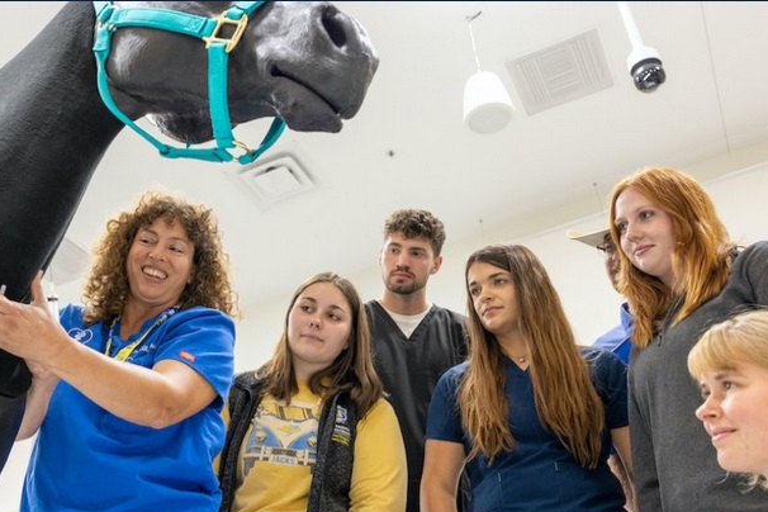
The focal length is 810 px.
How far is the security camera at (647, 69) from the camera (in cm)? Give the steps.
Edge pixels: (645, 45), (645, 93)
True size ≈ 17.1 cm
Size in pixels = 93 - 45 = 48 px
Distance from the camera = focal length × true size / size in pixels = 810 × 17.1 / 48 = 288.6 cm
